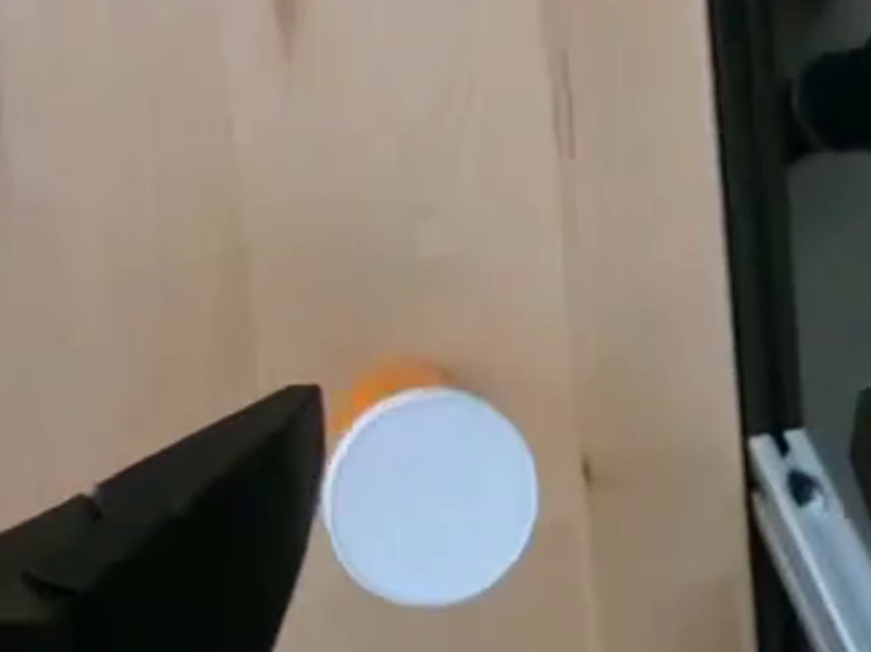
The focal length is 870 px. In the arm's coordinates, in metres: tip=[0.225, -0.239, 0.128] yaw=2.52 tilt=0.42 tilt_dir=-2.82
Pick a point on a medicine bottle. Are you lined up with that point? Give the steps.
Medicine bottle: at (428, 493)
Going straight down, the gripper lands at: (436, 338)
Offset right in the image ≈ -0.011 m
Offset up in the image ≈ -0.029 m
Image right, in the arm's axes = (cos(yaw), sin(yaw)) = (cos(2.52), sin(2.52)) = (-0.813, 0.582)
Image up, in the arm's axes = (-sin(yaw), cos(yaw)) = (-0.582, -0.813)
Move = offset right * image right + offset up * image up = -0.011 * (-0.813, 0.582) + (-0.029) * (-0.582, -0.813) = (0.026, 0.017) m
Target = tip + move = (0.225, -0.239) + (0.026, 0.017) = (0.251, -0.222) m
Distance to move = sqrt(0.026^2 + 0.017^2) = 0.031 m
Lined up (within 0.02 m)? 0.031 >= 0.02, so no
